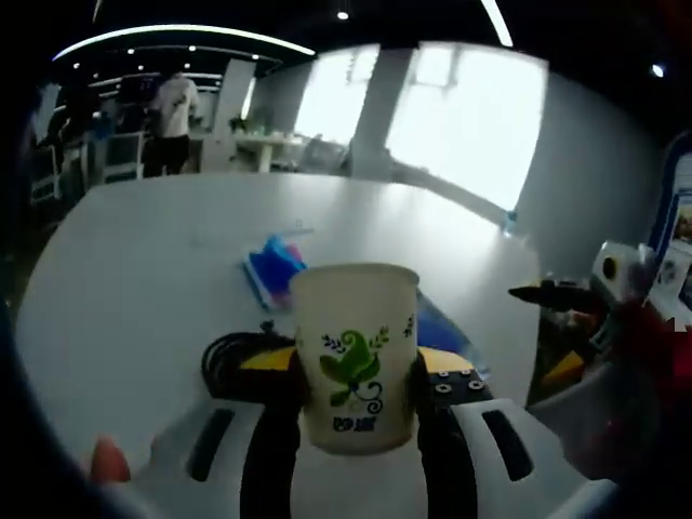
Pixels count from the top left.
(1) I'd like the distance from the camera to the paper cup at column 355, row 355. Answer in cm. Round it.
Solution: 8 centimetres
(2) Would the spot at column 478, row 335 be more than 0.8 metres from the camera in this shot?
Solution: no
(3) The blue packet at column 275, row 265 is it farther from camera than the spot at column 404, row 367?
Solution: yes
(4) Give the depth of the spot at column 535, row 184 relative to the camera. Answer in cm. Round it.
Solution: 158 centimetres
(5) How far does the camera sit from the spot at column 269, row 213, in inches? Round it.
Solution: 23 inches
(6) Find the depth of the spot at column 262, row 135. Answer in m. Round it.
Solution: 2.91 metres
